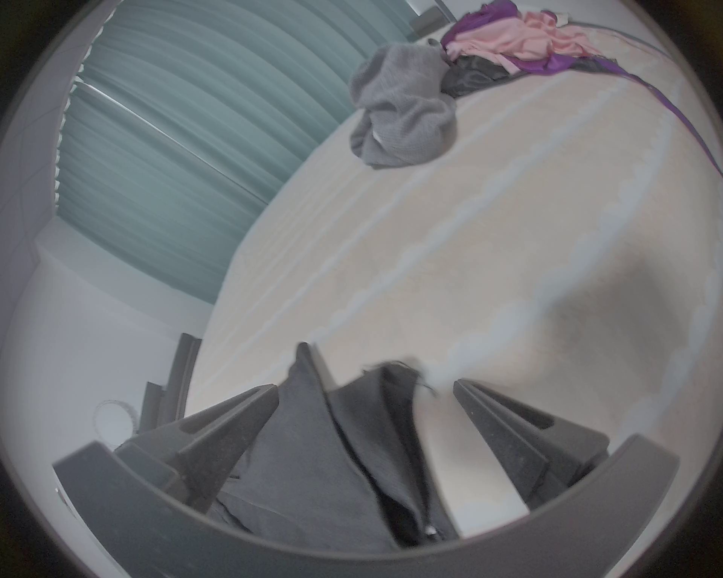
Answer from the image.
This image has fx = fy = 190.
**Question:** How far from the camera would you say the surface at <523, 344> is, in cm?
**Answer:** About 7.3 cm from the camera.

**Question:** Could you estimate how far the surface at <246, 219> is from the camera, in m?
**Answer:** The depth is 1.432 m.

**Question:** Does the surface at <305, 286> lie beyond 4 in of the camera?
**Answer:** Yes.

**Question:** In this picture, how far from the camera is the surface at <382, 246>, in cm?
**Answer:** Its depth is about 17.0 cm.

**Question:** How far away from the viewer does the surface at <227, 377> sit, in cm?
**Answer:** I'd estimate 31.1 cm.

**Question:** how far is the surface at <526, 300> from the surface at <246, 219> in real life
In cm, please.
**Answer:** Around 179.8 cm.

